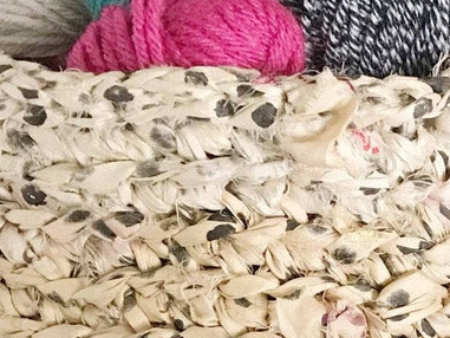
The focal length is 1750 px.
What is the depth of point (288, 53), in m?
0.496
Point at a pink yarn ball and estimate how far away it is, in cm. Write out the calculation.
Position in the image: (194, 30)
Endpoints: (84, 30), (300, 30)
Size in the image = 300 - 84 = 216 px
Real size ≈ 6.0 cm
Distance from the camera = focal length × real size / size in the image = 1750 × 6.0 / 216 = 48.6 cm
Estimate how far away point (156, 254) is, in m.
0.488
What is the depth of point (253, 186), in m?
0.484
